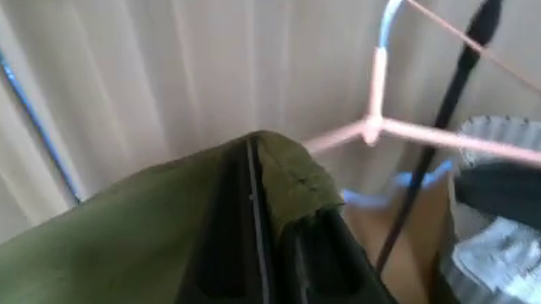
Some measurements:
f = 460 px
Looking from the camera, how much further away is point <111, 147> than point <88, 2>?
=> The gap is 9.1 inches.
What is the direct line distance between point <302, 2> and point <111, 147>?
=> I'd say 17.0 inches.
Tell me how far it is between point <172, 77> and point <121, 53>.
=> It's about 4.7 inches.
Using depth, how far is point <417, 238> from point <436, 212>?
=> I get 4.4 inches.
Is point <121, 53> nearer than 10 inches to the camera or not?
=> nope
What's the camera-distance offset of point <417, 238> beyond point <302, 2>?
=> I'd say 19.1 inches.
